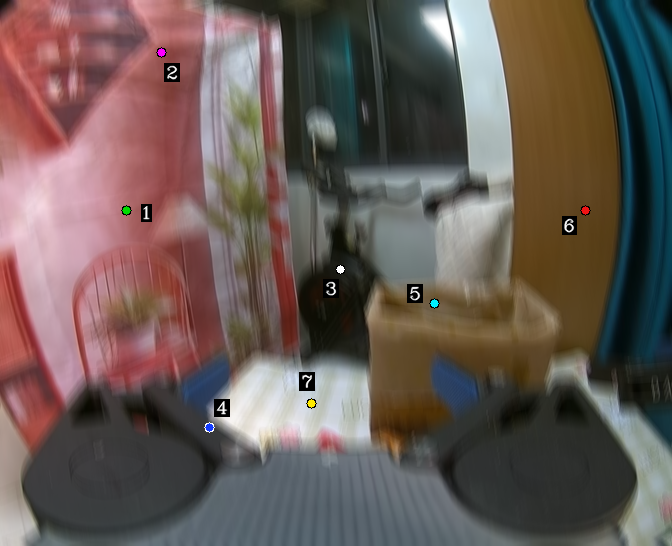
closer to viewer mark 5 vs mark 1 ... mark 5
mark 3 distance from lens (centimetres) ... 145.9
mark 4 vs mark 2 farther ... mark 2
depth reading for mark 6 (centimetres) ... 58.1
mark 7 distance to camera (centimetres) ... 59.5
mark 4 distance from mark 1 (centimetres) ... 89.2
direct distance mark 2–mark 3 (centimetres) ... 117.7
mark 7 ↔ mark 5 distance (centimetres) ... 31.5
